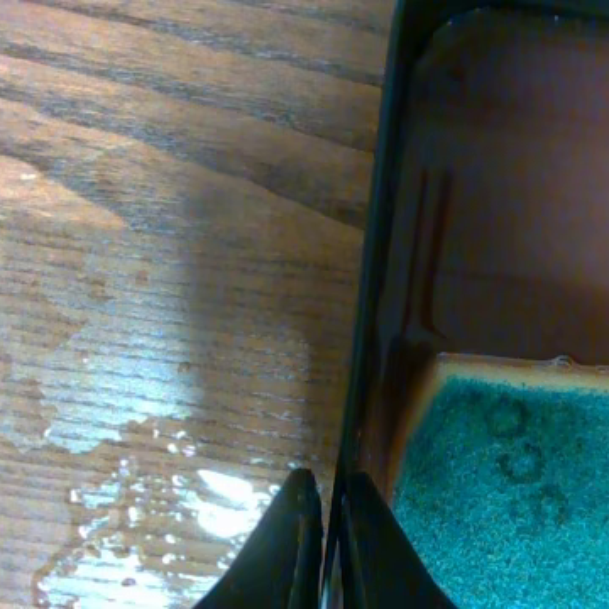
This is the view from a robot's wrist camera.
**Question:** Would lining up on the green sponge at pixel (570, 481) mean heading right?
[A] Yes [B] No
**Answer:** [A] Yes

